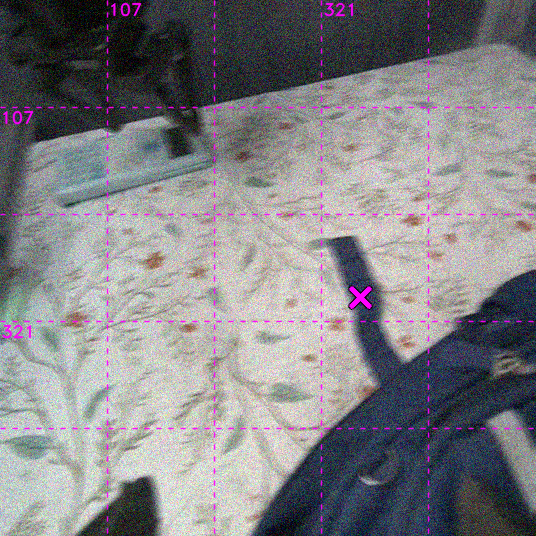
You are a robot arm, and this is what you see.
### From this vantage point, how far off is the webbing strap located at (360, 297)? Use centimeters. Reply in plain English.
27.5cm.

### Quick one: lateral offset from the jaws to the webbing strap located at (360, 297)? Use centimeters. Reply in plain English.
I'd say 4.3cm to the right.

